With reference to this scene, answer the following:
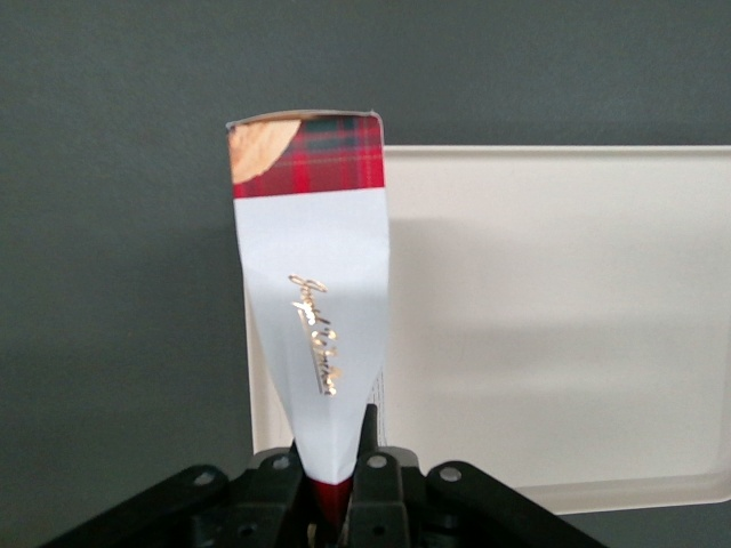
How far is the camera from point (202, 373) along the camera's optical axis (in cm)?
29.8

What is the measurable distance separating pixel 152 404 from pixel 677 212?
38.6 cm

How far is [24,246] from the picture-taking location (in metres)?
0.277

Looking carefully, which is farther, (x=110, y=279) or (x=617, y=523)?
(x=617, y=523)

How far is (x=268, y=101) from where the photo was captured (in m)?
0.273

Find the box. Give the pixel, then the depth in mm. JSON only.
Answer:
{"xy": [315, 308], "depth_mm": 103}

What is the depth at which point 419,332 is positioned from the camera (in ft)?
0.991

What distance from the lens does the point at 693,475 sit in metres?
0.341

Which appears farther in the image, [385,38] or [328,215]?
[385,38]

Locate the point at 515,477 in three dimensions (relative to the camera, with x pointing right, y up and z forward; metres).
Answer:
(0.108, -0.146, 0.325)

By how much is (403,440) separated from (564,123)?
0.789 ft

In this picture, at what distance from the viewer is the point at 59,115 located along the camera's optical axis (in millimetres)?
266

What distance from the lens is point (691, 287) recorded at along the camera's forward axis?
317 mm

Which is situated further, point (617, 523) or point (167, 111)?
point (617, 523)

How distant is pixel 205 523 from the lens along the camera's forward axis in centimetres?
10.5

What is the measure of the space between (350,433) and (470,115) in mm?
235

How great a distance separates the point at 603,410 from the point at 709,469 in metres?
0.104

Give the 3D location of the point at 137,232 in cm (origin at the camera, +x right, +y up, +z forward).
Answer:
(-14.6, 3.0, 27.8)
